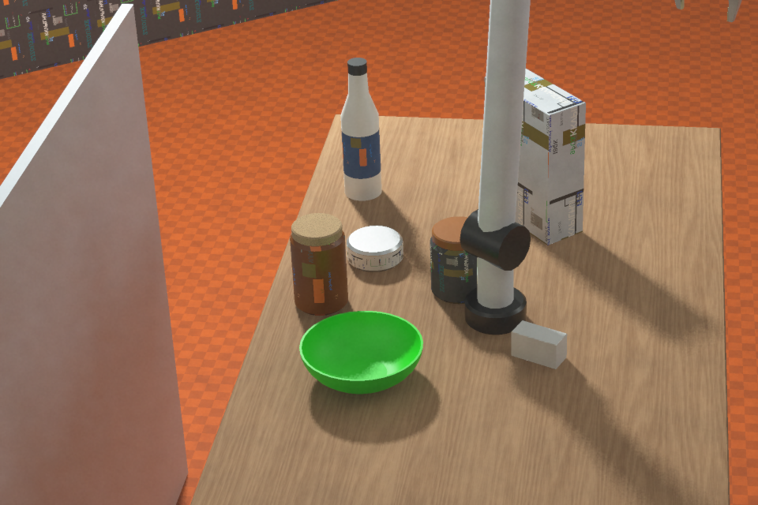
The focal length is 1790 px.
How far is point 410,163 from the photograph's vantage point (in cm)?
297.1

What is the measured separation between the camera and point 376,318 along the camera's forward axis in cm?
250.4

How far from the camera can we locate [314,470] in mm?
2284

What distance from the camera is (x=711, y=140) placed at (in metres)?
3.001

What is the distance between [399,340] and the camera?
8.159ft

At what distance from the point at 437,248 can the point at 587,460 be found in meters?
0.434

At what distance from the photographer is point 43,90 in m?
5.165

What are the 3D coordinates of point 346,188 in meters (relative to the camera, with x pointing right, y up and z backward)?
(-0.053, 0.103, -2.878)

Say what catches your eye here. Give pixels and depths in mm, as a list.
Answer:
- box (538, 344): 2448 mm
- jar (451, 262): 2561 mm

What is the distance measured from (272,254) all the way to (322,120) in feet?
2.327

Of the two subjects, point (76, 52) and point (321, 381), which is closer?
point (321, 381)

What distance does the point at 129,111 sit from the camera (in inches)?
122.05

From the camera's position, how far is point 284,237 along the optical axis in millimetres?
4406

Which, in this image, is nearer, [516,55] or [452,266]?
[516,55]

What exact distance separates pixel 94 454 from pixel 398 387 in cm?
76.8

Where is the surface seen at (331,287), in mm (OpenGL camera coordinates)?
(-68, -50, -2563)

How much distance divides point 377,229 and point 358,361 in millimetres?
309

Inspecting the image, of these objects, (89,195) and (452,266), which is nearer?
(452,266)
